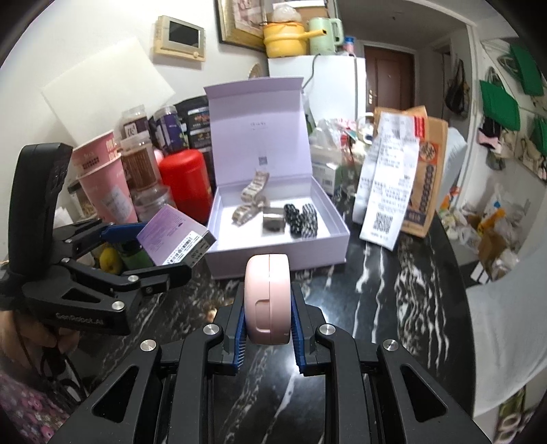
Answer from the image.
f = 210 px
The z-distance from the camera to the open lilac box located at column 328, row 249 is 31.4cm.
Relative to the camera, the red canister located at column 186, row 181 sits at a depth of 38.3cm.
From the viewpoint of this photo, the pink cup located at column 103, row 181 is 23.2cm away.
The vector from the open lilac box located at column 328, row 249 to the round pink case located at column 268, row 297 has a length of 24.4cm.
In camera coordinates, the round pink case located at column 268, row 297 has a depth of 8.8cm.
